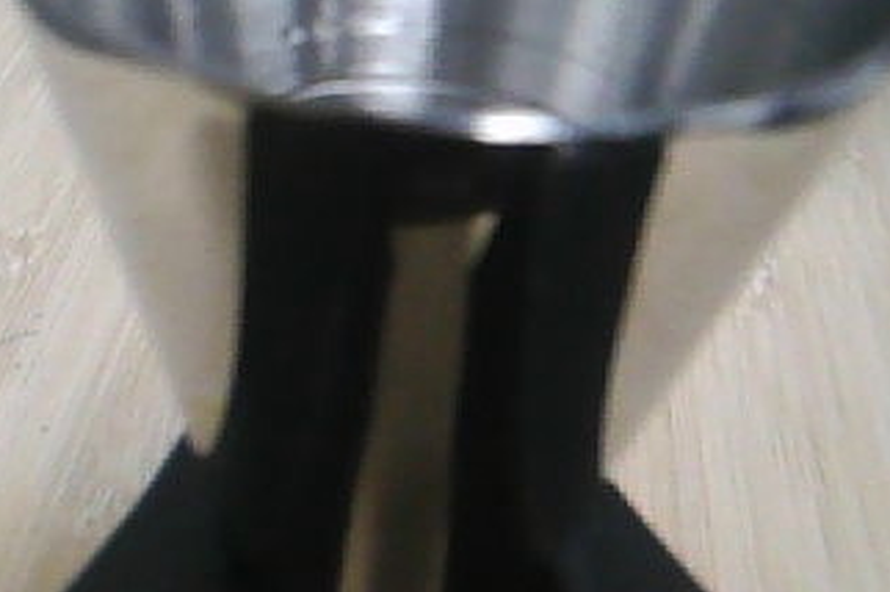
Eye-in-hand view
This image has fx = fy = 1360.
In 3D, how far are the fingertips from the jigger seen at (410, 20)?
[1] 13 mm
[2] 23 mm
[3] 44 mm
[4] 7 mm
3

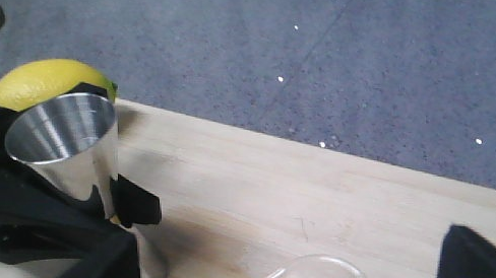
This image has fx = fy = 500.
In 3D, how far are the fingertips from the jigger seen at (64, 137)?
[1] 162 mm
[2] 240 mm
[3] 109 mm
1

